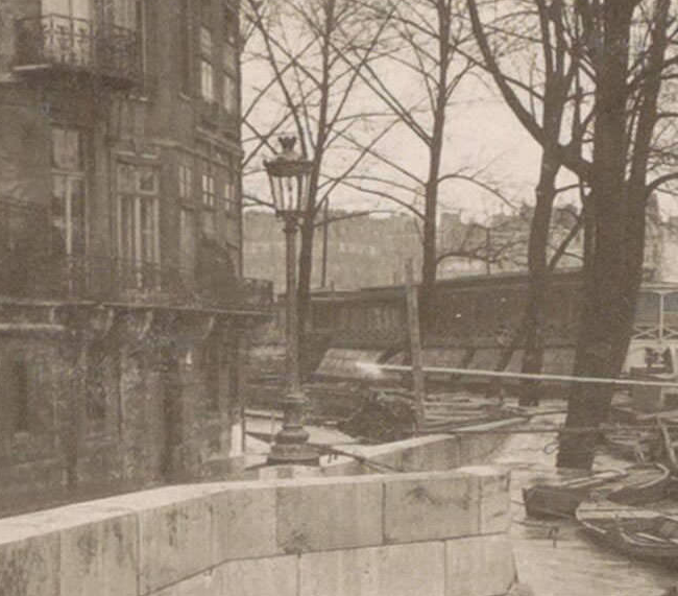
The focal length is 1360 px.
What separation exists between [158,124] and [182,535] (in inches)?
720

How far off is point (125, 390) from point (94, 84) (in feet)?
17.5

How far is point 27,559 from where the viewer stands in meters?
6.53

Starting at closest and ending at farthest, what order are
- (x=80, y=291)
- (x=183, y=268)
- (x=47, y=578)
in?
1. (x=47, y=578)
2. (x=80, y=291)
3. (x=183, y=268)

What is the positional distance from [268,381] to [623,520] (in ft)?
102

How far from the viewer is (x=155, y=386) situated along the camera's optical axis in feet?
82.2

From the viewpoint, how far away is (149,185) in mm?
25984

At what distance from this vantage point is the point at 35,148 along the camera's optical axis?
23.4 meters

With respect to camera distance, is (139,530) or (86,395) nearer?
(139,530)

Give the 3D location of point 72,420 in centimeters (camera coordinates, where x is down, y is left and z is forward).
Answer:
(200, 438, 2234)

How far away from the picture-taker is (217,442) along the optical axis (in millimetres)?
27508

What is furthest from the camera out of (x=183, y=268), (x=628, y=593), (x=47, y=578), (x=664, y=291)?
(x=664, y=291)

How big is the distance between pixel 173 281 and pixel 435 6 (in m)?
7.08

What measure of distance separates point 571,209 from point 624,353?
13878mm

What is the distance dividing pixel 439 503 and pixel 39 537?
4.57 m

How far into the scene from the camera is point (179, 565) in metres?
8.47

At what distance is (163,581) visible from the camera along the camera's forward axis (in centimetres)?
821

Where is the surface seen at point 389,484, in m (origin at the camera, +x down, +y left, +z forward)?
(1.42, -0.38, 10.31)

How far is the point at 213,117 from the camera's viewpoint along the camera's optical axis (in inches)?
1125

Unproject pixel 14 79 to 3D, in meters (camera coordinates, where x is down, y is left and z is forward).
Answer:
(-3.65, 5.45, 23.08)

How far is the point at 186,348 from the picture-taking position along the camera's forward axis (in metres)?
25.9

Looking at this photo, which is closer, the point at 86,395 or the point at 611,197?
the point at 611,197

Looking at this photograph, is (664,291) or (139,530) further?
(664,291)
